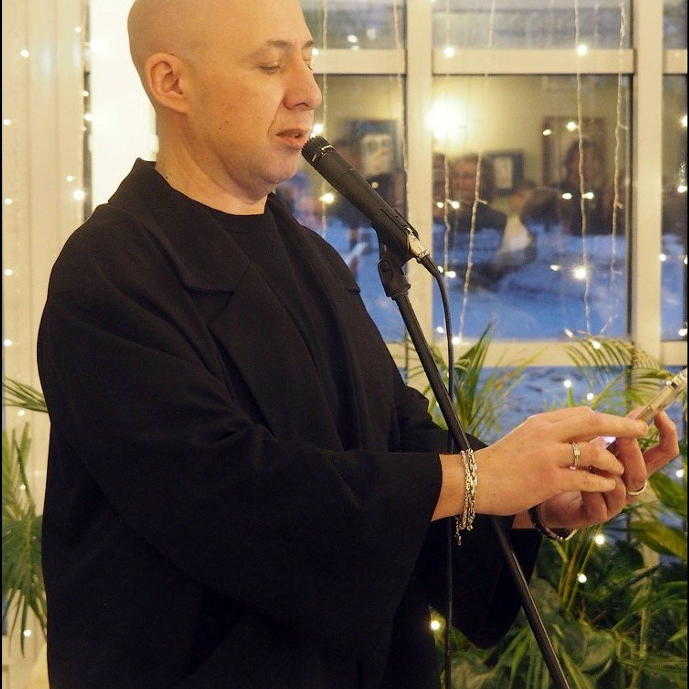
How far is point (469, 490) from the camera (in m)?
1.489
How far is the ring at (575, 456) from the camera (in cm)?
146.0
